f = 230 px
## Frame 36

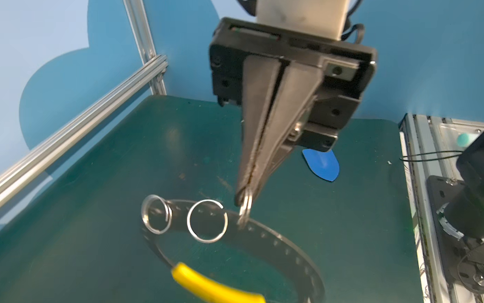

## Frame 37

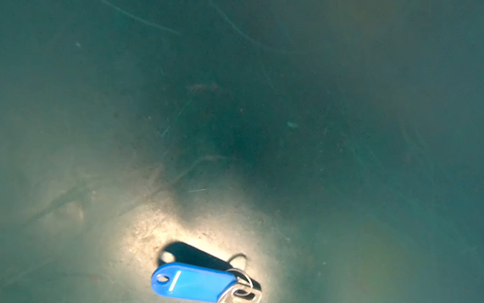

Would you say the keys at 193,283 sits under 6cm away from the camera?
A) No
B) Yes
A)
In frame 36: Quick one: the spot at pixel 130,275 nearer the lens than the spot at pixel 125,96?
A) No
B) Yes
B)
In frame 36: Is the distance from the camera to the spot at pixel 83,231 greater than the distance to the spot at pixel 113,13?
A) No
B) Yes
A)
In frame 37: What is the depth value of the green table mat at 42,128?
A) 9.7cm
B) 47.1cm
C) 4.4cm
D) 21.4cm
A)
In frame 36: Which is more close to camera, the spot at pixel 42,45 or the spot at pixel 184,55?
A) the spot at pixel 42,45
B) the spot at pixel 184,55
A)
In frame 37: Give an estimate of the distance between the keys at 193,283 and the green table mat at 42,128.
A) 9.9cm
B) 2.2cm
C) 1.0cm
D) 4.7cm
A)
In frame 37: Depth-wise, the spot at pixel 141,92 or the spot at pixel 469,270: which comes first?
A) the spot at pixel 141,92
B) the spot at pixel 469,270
A)
